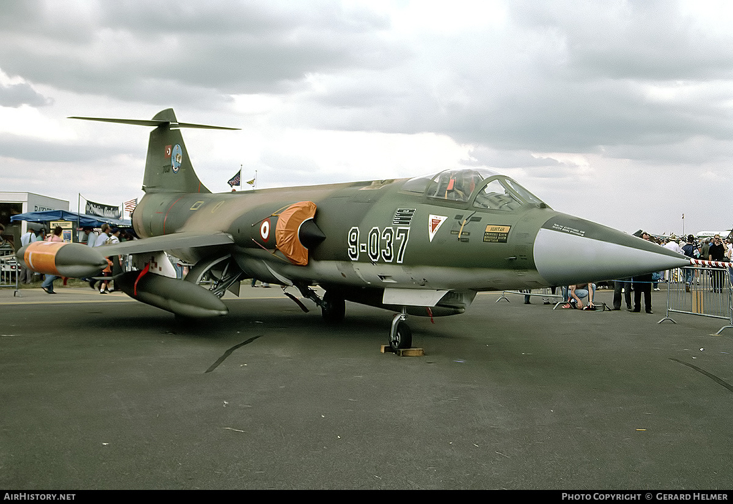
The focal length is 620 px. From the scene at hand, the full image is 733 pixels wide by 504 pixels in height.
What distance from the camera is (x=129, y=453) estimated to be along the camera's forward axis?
419 cm

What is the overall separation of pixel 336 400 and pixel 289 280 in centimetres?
498

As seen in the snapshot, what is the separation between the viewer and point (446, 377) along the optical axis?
6.94 metres

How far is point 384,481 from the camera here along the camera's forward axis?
12.3ft

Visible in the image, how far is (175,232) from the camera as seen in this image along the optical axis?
13.3 meters

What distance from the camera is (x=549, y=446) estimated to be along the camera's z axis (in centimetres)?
452

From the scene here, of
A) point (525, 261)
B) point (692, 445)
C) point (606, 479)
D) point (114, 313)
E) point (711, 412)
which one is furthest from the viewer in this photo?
point (114, 313)

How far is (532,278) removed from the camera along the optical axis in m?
7.16

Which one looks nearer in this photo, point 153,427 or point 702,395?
point 153,427

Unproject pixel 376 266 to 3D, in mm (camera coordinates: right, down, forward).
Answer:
(140, 204, 8695)

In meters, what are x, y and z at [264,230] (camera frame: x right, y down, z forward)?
(-1.61, -0.35, 9.88)

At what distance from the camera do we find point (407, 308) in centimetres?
877

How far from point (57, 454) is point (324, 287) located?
7209 mm

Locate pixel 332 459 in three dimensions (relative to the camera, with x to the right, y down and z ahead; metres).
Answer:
(-0.23, 1.38, 4.15)

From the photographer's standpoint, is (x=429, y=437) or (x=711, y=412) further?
(x=711, y=412)

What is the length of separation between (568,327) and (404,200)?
16.1 feet

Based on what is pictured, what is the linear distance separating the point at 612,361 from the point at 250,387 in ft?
15.7

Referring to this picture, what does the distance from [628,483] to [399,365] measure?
13.2 feet

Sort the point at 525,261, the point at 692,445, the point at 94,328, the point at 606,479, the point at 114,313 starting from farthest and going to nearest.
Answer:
the point at 114,313, the point at 94,328, the point at 525,261, the point at 692,445, the point at 606,479

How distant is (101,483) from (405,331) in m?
5.28

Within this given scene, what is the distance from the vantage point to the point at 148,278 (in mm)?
10562

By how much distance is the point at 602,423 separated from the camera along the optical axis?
5.18 meters

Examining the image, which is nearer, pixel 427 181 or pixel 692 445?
pixel 692 445
